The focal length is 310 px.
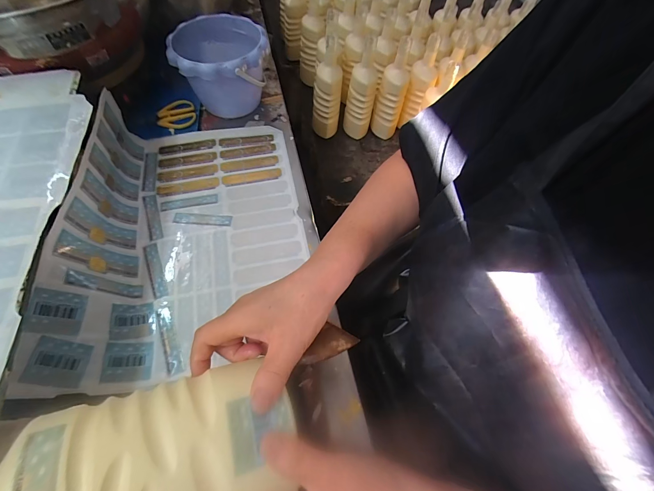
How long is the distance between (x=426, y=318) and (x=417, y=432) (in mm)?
142

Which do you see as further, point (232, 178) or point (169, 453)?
point (232, 178)

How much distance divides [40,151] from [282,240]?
28.5 centimetres

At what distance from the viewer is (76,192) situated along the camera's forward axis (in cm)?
35.8

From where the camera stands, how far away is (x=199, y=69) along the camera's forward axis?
449 mm

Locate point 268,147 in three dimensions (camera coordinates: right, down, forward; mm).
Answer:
(-100, -169, 528)

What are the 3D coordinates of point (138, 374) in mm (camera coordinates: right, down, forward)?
(-210, 143, 344)

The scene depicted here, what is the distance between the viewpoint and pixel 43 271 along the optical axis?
0.31m

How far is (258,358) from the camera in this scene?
0.28 meters

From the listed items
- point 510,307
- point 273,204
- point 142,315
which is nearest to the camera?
point 510,307

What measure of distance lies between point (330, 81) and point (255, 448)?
30.90 inches

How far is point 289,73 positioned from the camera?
119.2 cm

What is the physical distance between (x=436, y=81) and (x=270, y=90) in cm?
44.7

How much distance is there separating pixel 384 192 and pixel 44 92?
0.43m

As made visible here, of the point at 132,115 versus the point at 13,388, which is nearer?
the point at 13,388

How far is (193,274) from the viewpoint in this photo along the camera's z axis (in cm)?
40.7

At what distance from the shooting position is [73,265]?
13.45 inches

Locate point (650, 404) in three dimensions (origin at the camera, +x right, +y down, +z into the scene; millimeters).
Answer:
(153, 75, 146)

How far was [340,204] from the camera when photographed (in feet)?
2.63

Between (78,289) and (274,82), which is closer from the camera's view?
(78,289)

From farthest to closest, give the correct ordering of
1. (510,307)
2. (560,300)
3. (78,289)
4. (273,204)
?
(273,204) → (78,289) → (510,307) → (560,300)

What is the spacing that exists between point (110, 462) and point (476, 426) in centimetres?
26.4

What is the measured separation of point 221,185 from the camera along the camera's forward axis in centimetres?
48.7
